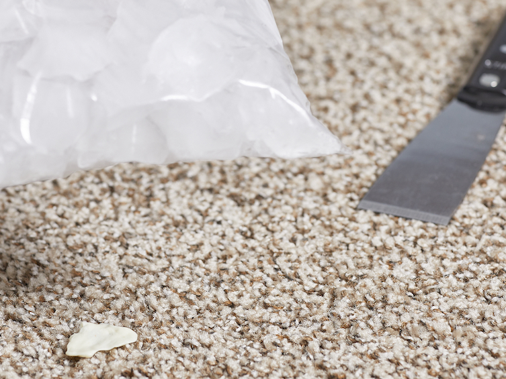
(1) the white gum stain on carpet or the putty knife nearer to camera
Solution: The white gum stain on carpet
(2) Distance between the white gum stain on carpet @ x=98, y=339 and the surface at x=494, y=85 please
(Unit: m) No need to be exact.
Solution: Approximately 0.24 m
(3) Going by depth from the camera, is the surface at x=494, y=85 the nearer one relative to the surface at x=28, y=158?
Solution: No
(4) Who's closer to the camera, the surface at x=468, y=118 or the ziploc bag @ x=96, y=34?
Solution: The ziploc bag @ x=96, y=34
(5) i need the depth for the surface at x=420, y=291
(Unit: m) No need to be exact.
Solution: Approximately 0.38 m
